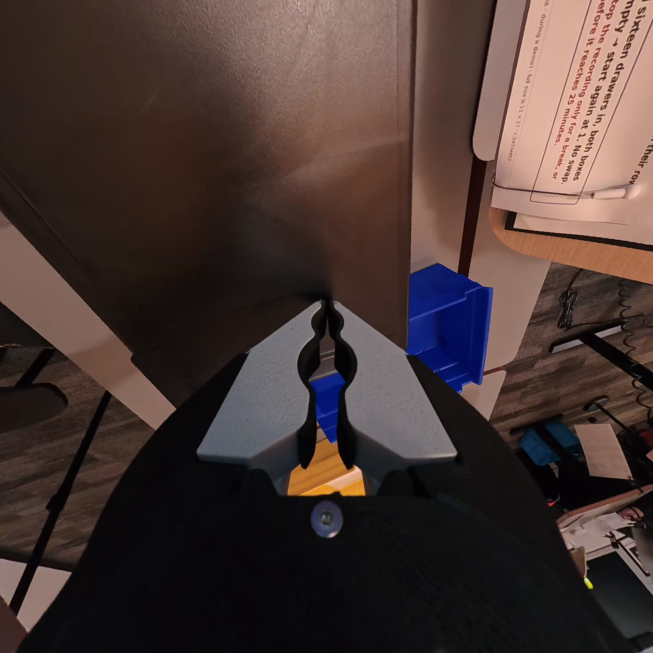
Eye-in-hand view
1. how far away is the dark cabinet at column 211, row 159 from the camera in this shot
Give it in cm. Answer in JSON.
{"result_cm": 10.2}
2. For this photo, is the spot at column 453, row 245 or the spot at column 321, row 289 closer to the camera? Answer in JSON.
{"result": "spot at column 321, row 289"}
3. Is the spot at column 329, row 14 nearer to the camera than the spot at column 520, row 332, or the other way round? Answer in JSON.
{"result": "spot at column 329, row 14"}
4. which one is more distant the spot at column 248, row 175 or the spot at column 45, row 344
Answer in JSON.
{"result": "spot at column 45, row 344"}
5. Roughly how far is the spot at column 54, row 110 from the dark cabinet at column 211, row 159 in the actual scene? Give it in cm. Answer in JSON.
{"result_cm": 4.5}
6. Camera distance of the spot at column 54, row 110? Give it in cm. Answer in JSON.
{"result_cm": 8.5}
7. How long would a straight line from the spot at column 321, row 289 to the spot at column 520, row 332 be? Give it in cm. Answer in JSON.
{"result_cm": 59.8}
